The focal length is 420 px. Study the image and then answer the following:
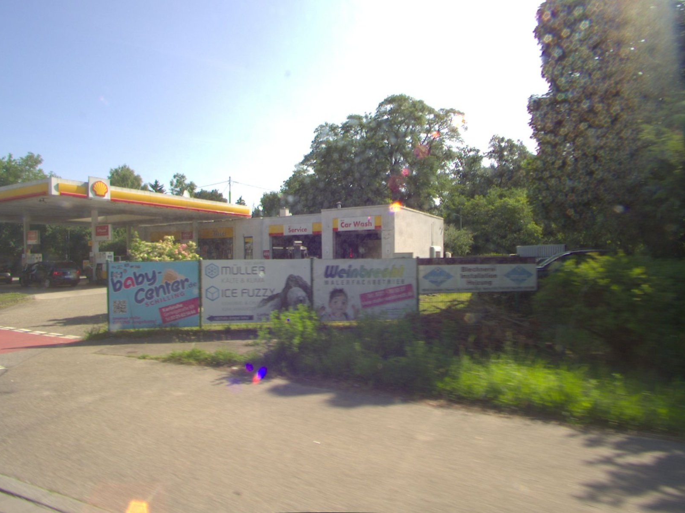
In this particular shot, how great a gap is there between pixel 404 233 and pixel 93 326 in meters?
20.1

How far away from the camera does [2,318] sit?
39.3ft

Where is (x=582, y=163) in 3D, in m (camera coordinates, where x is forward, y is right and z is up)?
(11.69, 6.46, 2.43)

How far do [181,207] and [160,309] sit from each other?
66.5 ft

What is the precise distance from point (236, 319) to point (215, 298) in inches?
26.1

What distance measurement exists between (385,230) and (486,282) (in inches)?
639

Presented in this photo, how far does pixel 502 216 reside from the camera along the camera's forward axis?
200 ft

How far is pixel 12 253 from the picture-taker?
4483 cm

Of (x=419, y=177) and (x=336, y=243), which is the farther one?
(x=419, y=177)

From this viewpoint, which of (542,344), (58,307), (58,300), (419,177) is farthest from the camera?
(419,177)

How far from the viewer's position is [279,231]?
32444 mm

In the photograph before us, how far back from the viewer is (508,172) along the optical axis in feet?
240

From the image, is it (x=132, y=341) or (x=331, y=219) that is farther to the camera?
(x=331, y=219)

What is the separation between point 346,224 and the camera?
89.7 feet

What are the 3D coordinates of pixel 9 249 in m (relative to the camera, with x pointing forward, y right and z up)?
(44.62, -36.58, 0.72)

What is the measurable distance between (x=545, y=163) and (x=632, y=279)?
26.3ft

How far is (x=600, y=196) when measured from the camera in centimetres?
1134

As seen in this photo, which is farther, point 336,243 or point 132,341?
point 336,243

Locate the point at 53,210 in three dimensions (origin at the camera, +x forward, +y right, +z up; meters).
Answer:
(28.21, -19.90, 3.02)

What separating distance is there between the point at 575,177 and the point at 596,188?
1.05 m

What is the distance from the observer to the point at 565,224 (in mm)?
12813

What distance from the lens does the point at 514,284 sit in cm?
1023

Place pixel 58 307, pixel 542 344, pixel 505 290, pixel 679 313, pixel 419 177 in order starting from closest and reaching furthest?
pixel 679 313
pixel 542 344
pixel 505 290
pixel 58 307
pixel 419 177
